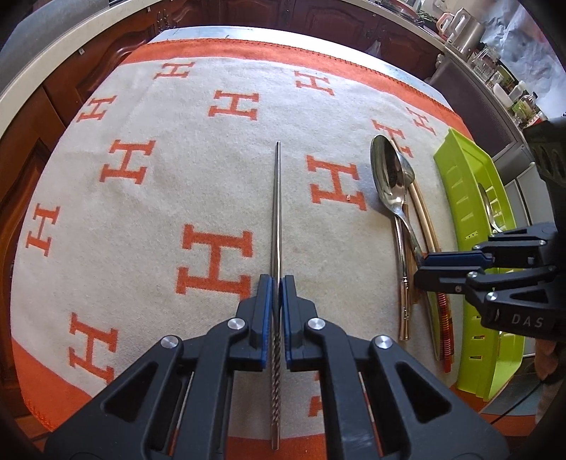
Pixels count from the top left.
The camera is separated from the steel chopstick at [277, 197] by 6.0 inches.
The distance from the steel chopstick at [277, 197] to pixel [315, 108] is 4.7 inches.
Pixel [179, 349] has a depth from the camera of 2.5 inches.
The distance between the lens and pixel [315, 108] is 7.9 inches.
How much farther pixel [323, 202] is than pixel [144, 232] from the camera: 1.2 inches.
